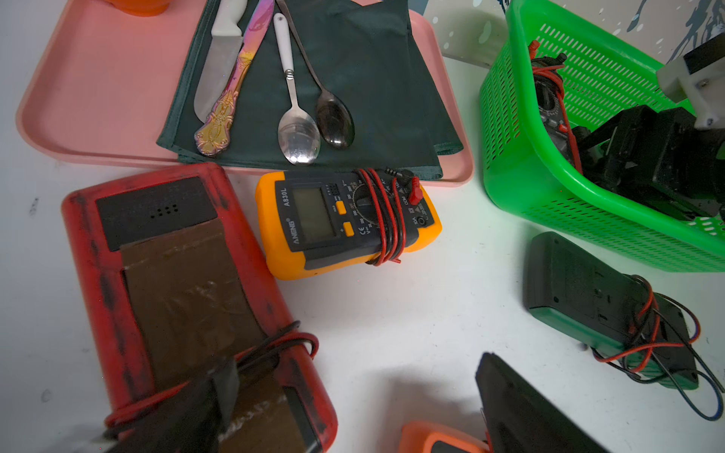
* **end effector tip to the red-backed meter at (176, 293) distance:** 4 inches.
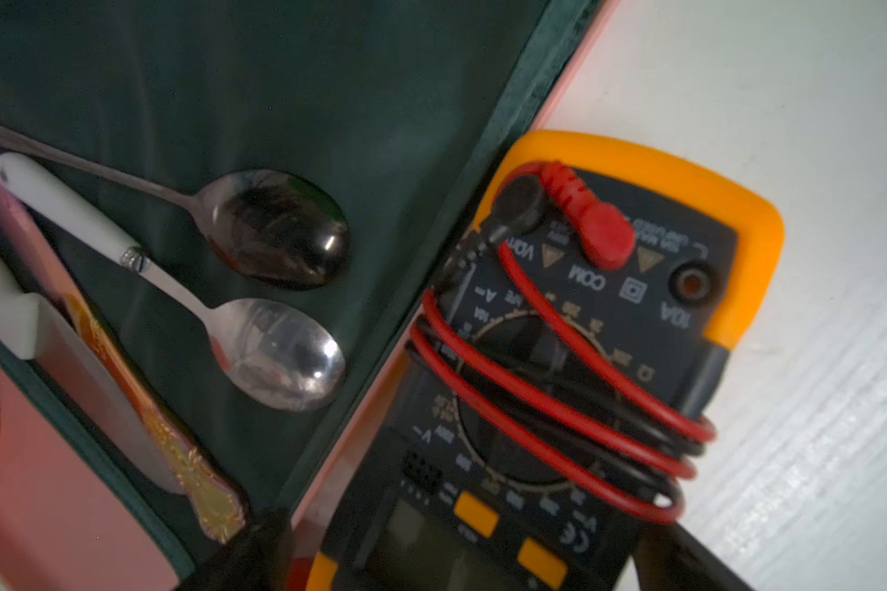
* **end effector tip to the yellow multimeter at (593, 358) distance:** 2 inches.
